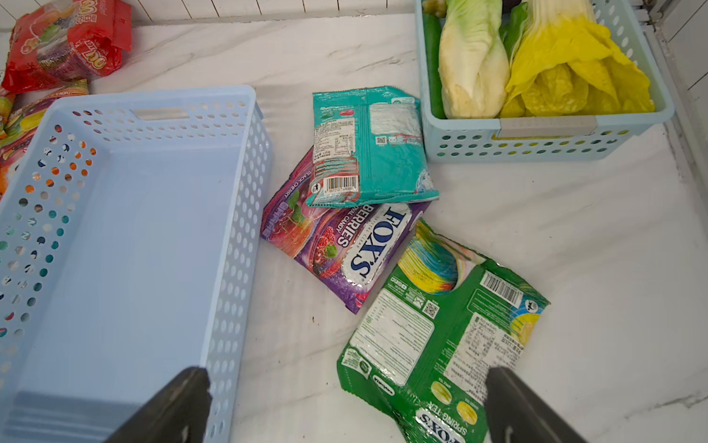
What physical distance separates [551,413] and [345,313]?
258 millimetres

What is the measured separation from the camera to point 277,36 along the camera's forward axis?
472 millimetres

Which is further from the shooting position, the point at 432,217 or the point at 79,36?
the point at 79,36

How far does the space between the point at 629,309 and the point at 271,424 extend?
0.343 m

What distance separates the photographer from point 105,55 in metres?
0.457

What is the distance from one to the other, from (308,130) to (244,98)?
0.100 meters

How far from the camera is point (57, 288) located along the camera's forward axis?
1.166 feet

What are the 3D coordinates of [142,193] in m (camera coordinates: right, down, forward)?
(-0.265, -0.033, 0.389)

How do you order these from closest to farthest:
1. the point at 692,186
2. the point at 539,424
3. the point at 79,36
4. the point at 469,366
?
the point at 539,424, the point at 469,366, the point at 692,186, the point at 79,36

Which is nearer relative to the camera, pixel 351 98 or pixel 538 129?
pixel 538 129

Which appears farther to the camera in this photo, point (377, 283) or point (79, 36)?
point (79, 36)

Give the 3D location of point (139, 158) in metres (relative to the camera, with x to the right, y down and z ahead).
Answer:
(-0.284, -0.078, 0.408)

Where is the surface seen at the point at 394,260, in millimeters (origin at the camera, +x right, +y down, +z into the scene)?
(41, 37, 335)

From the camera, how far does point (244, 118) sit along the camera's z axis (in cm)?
35.4

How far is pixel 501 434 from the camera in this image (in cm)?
9.2

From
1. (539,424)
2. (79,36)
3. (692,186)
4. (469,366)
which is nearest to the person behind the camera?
(539,424)

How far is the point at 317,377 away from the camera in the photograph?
30.7 centimetres

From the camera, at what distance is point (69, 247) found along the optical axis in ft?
1.217

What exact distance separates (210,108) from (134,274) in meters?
0.192

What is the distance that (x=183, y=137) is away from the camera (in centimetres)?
38.5

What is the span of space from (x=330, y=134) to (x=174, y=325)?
9.92 inches

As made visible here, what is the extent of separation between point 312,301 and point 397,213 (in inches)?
4.76

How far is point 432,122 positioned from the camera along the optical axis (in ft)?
0.973
